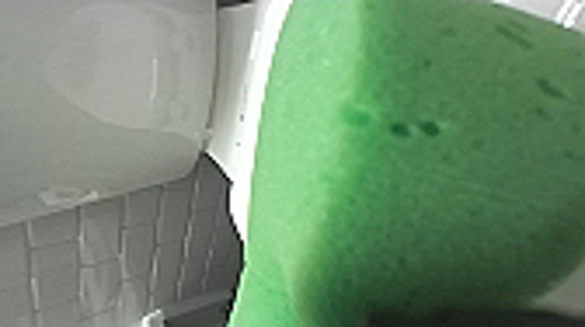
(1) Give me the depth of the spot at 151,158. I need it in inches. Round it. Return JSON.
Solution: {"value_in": 17}
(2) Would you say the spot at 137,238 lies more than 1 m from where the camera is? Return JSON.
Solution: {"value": false}
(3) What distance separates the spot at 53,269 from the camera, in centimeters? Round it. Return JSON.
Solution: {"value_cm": 62}
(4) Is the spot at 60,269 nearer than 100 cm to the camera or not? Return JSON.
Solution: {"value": true}
